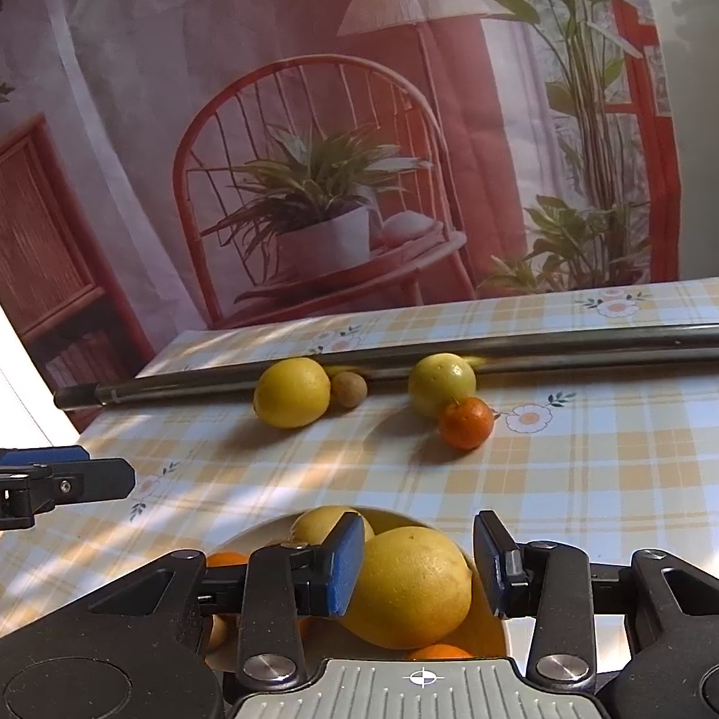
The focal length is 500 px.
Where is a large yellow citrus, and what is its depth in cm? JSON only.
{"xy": [441, 380], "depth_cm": 33.6}
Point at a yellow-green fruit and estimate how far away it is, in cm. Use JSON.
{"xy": [412, 593], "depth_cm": 19.2}
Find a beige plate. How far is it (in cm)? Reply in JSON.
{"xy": [482, 635], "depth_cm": 19.5}
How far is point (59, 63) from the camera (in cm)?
42.1
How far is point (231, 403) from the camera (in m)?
0.453
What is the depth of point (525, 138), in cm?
72.0
